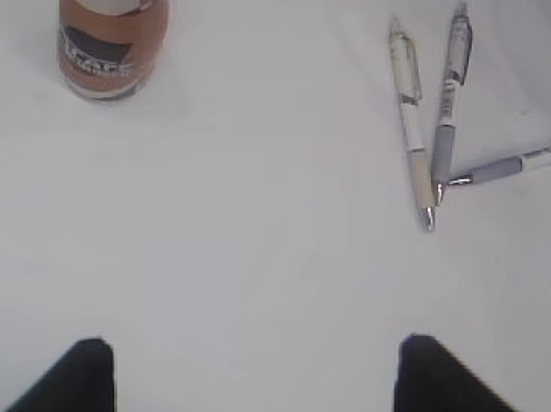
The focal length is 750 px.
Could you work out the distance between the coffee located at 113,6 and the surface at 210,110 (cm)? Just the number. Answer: 13.4
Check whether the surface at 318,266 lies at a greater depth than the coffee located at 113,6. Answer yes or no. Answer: yes
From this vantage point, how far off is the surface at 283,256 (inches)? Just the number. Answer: 18.5
